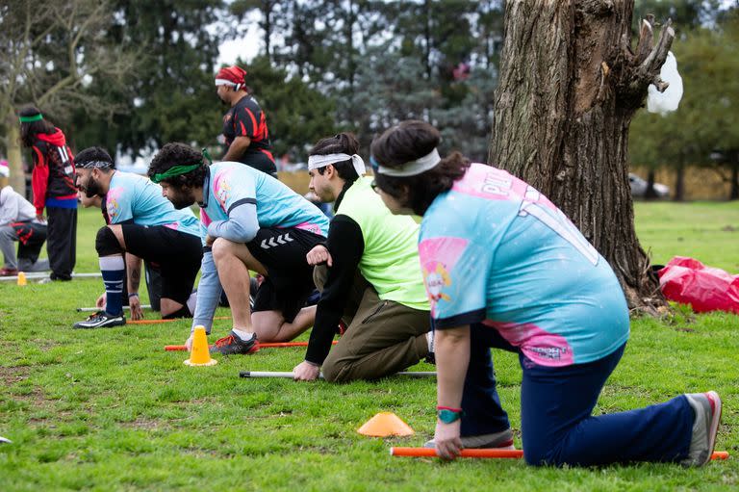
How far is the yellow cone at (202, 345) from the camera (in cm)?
561.3
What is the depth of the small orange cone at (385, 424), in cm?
407.4
